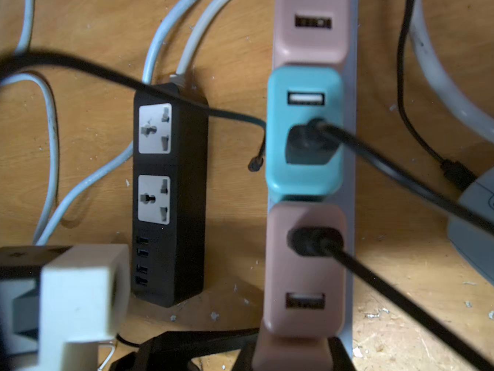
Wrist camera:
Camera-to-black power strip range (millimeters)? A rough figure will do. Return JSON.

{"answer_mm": 181}

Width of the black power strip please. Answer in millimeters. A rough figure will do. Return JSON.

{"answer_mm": 57}

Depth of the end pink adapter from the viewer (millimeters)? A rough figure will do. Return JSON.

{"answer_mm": 71}

